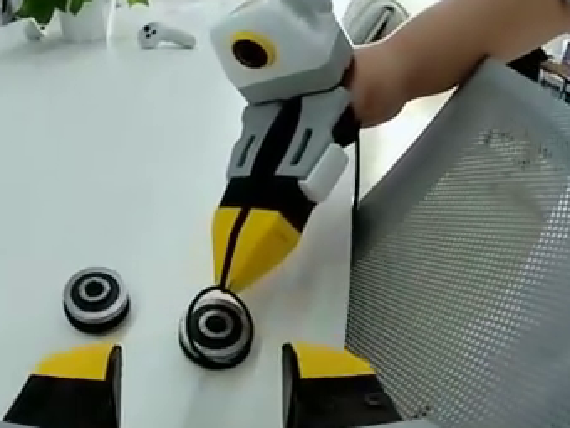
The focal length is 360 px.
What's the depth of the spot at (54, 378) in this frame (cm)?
approximately 7.3 centimeters
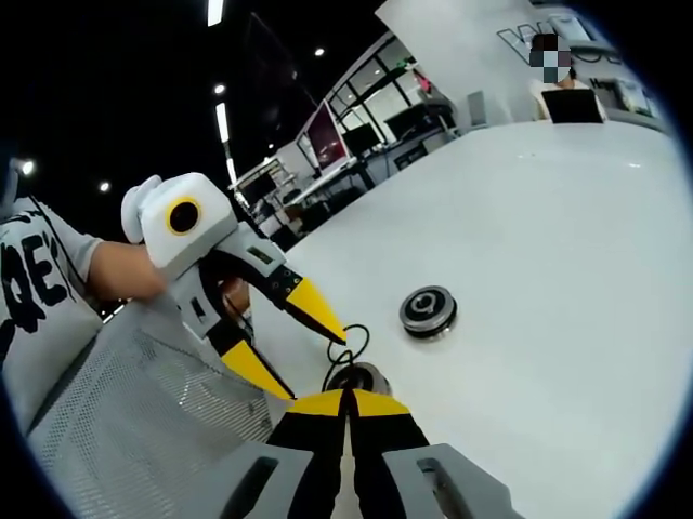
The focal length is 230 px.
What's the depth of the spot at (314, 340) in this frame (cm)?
approximately 22.9 centimeters
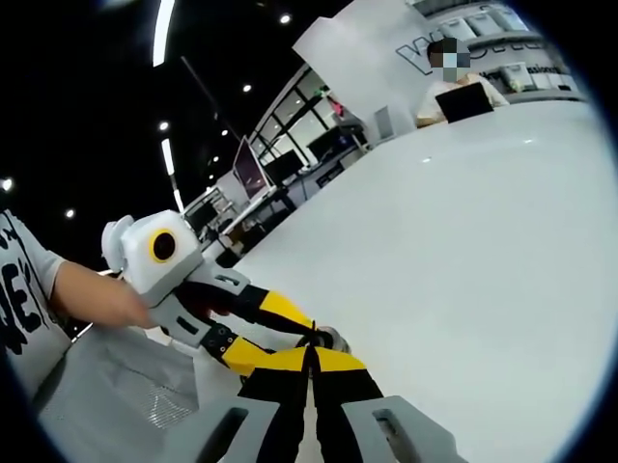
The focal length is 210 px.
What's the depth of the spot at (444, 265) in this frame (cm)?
approximately 14.7 centimeters
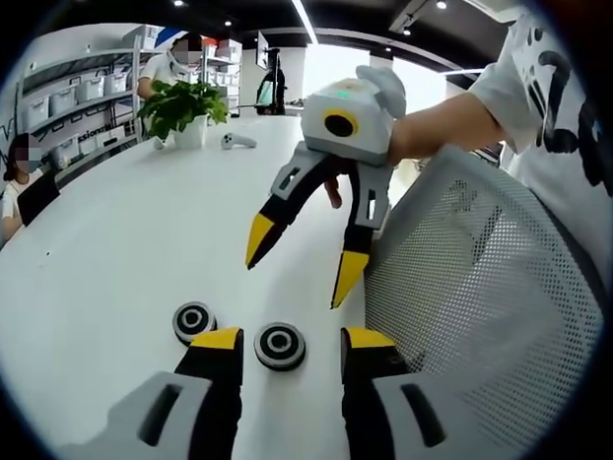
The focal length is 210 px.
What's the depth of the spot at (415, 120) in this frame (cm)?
approximately 21.7 centimeters
